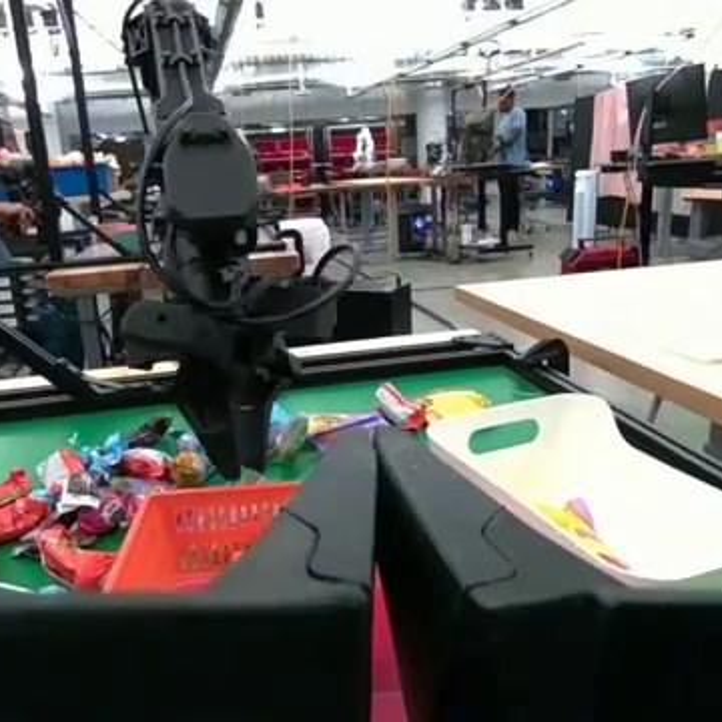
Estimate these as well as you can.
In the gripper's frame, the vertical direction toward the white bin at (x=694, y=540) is down.
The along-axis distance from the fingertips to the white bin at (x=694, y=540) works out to 22 centimetres.
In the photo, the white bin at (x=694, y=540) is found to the right of the gripper.
